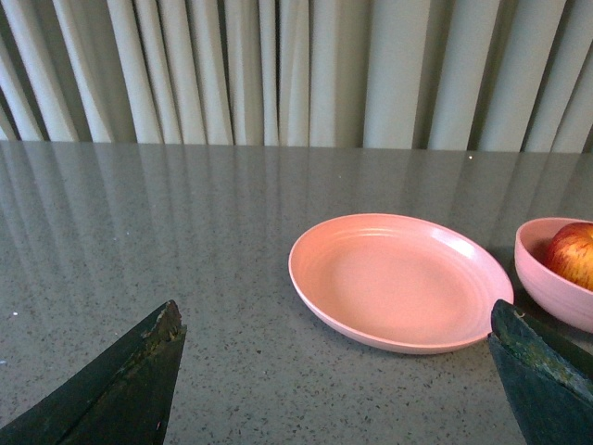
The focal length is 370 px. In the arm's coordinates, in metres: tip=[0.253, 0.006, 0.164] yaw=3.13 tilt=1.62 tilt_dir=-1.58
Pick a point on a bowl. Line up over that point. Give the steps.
Bowl: at (547, 282)
Spot straight below the gripper: below the image
Error right in the image ~ 0.190 m
Error up in the image ~ 0.152 m
Image right, in the arm's axes = (cos(yaw), sin(yaw)) = (cos(3.13), sin(3.13)) = (-1.000, 0.012)
Image up, in the arm's axes = (-sin(yaw), cos(yaw)) = (-0.012, -1.000)
Move = error right * image right + error up * image up = 0.190 * (-1.000, 0.012) + 0.152 * (-0.012, -1.000) = (-0.192, -0.150) m
Target = tip + move = (0.253, 0.006) + (-0.192, -0.150) = (0.061, -0.144) m
Distance to move = sqrt((-0.192)**2 + (-0.150)**2) = 0.244 m
Lined up before moving (within 0.02 m)? 0.244 >= 0.02, so no
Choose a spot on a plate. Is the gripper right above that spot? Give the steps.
Plate: at (399, 278)
Spot straight below the gripper: below the image
Error right in the image ~ 0.097 m
Error up in the image ~ 0.214 m
Image right, in the arm's axes = (cos(yaw), sin(yaw)) = (cos(3.13), sin(3.13)) = (-1.000, 0.012)
Image up, in the arm's axes = (-sin(yaw), cos(yaw)) = (-0.012, -1.000)
Move = error right * image right + error up * image up = 0.097 * (-1.000, 0.012) + 0.214 * (-0.012, -1.000) = (-0.100, -0.213) m
Target = tip + move = (0.253, 0.006) + (-0.100, -0.213) = (0.153, -0.207) m
Distance to move = sqrt((-0.100)**2 + (-0.213)**2) = 0.235 m
Lined up (within 0.02 m)? 0.235 >= 0.02, so no
